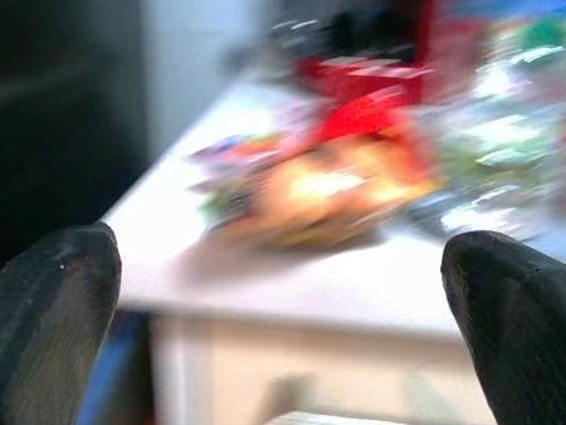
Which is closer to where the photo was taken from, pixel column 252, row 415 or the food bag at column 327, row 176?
the food bag at column 327, row 176

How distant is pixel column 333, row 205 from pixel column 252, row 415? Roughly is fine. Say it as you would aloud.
fifteen centimetres

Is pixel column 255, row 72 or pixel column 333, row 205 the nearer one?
pixel column 333, row 205

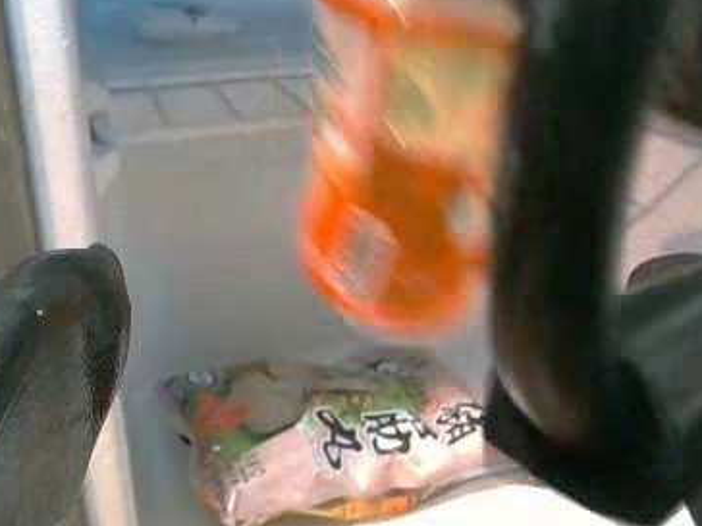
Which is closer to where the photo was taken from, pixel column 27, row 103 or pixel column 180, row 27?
pixel column 27, row 103

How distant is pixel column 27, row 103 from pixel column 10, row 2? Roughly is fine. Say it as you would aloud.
two centimetres

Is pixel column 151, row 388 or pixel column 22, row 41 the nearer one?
pixel column 22, row 41

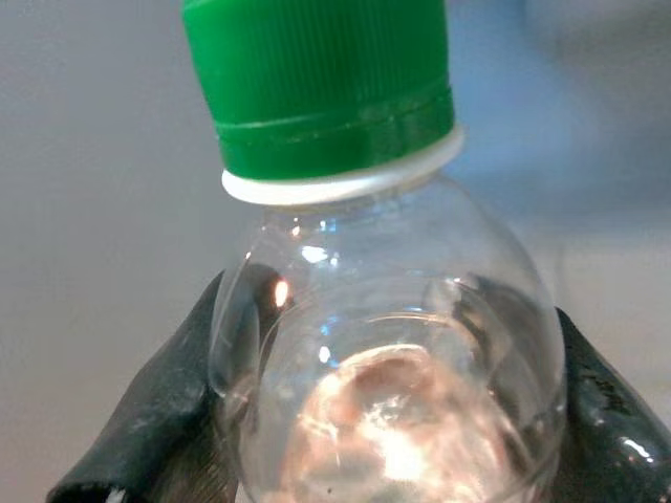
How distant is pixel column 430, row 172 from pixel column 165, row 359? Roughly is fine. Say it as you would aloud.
five centimetres

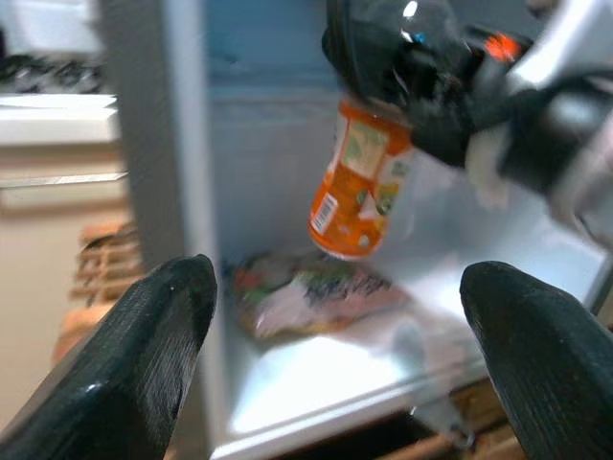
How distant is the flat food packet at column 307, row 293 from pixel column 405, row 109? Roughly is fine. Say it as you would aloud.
nineteen centimetres

